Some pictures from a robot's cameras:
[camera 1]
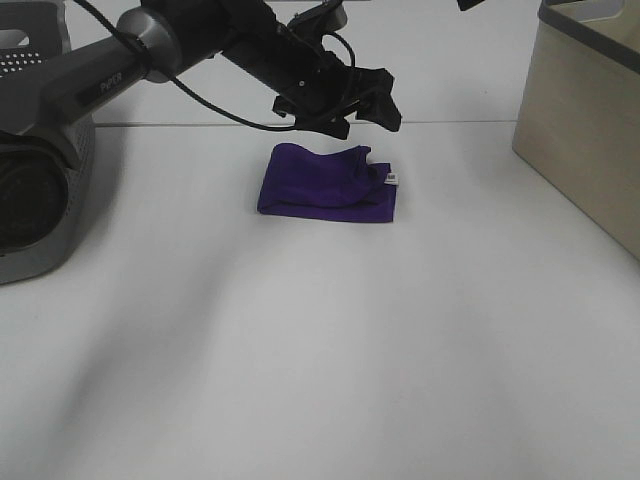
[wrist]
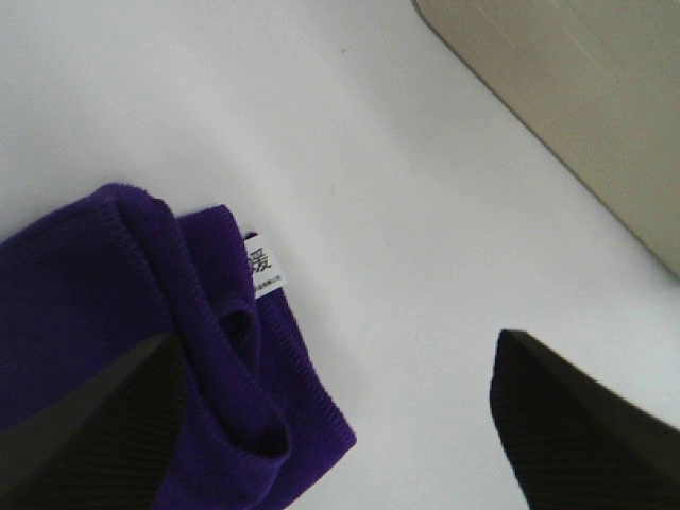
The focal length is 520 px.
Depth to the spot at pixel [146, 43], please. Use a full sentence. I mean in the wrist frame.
The spot at pixel [146, 43] lies at roughly 0.229 meters from the camera.
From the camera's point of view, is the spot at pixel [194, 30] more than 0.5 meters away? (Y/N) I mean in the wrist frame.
N
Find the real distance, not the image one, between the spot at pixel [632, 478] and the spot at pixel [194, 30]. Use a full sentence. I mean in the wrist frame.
From the spot at pixel [632, 478] to the spot at pixel [194, 30] it is 0.239 meters.
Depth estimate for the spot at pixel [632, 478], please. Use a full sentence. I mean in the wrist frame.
The distance from the camera to the spot at pixel [632, 478] comes out to 0.069 meters.
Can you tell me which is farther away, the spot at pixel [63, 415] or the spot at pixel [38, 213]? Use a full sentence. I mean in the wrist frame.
Comparing the spot at pixel [63, 415] with the spot at pixel [38, 213], the object at greater depth is the spot at pixel [38, 213].
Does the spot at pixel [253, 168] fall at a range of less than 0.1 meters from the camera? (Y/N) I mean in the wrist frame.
N
